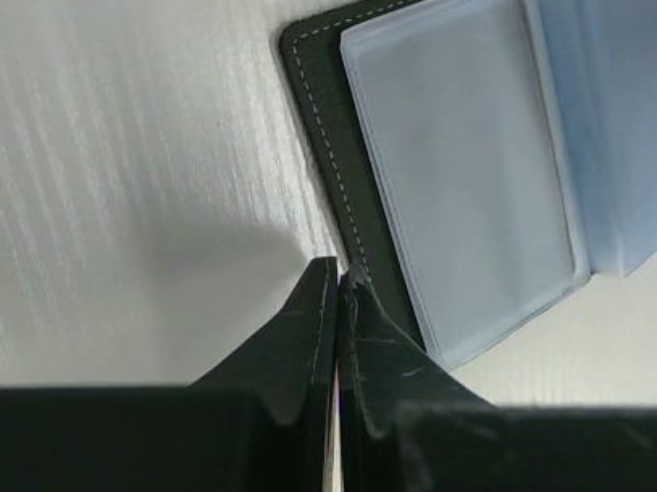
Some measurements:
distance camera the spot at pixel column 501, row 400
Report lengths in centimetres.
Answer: Looks like 20.2 cm.
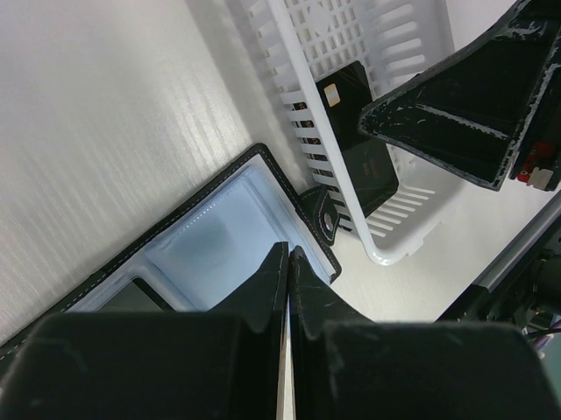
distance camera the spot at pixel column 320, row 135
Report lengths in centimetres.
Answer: Looks like 15.8 cm.
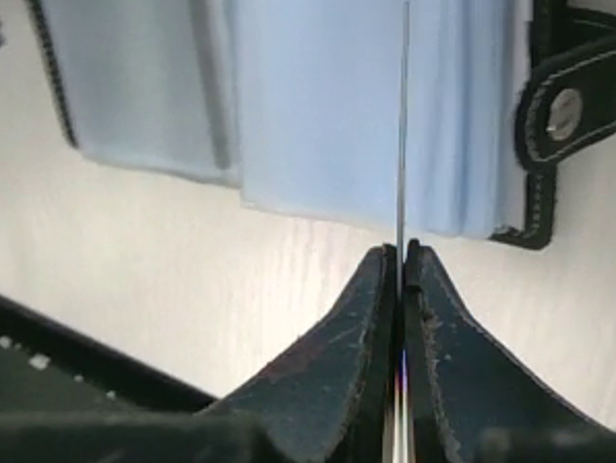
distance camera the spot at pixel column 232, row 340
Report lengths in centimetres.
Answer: Looks like 28.5 cm.
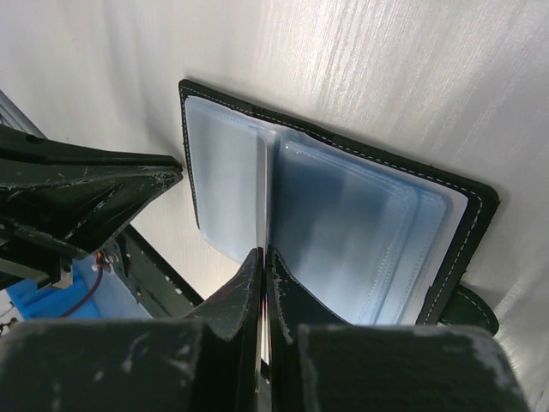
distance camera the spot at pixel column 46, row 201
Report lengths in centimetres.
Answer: Looks like 19.1 cm.
